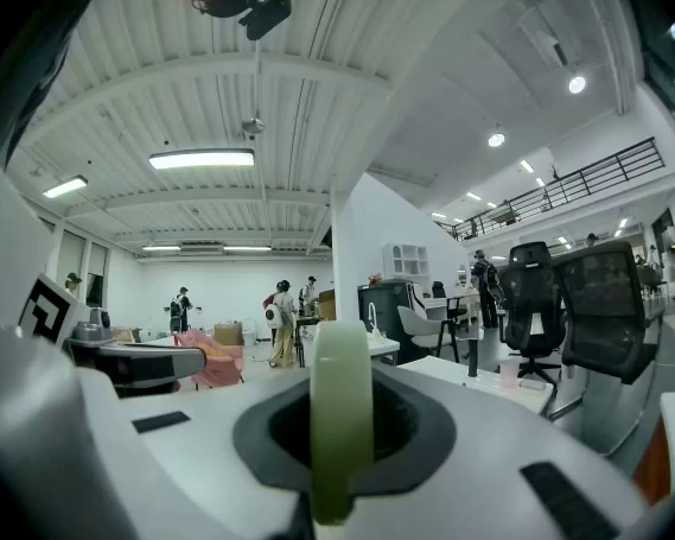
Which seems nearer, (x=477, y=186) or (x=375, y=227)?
(x=375, y=227)

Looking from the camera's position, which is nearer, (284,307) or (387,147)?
(284,307)

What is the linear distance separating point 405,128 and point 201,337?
6.913m

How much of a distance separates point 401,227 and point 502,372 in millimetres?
3630

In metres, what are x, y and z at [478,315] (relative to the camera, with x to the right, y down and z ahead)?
(3.485, 1.115, 3.598)

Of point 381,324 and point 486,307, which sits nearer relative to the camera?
point 381,324

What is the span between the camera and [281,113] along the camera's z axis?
138.9 cm

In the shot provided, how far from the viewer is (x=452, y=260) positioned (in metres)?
4.060

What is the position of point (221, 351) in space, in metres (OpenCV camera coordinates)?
(-1.583, 1.087, 2.076)

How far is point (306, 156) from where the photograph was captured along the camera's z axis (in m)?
2.014

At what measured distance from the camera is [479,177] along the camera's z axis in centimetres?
479.8

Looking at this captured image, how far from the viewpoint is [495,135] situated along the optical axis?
316.0cm

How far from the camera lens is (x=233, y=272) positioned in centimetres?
496.1

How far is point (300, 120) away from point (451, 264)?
4.338m

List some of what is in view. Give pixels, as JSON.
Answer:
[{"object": "pale green soap dish", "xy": [341, 410]}]

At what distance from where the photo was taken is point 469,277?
13.733ft

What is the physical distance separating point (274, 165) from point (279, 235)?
2.215 m

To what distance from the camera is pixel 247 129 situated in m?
1.212
